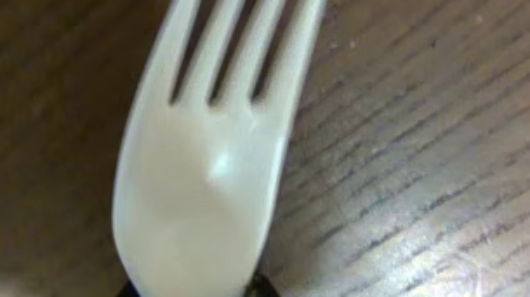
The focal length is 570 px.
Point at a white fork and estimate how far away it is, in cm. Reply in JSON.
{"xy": [202, 157], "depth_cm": 8.4}
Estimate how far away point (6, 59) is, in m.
0.08
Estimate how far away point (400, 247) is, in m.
0.09
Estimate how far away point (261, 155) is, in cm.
8.5
